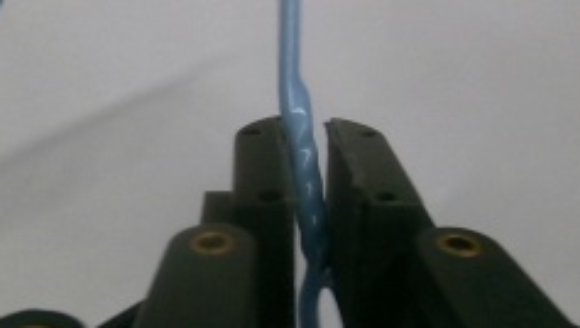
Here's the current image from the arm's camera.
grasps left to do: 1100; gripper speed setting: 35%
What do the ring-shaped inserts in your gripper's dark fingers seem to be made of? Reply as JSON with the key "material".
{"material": "brass-coloured metal"}
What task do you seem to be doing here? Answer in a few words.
Gripping a twisted cord
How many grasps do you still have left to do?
I have 1100 grasps left to do.
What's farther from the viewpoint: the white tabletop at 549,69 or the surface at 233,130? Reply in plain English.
I'd go with the white tabletop at 549,69.
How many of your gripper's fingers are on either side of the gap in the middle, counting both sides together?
There are two fingers, one on each side.
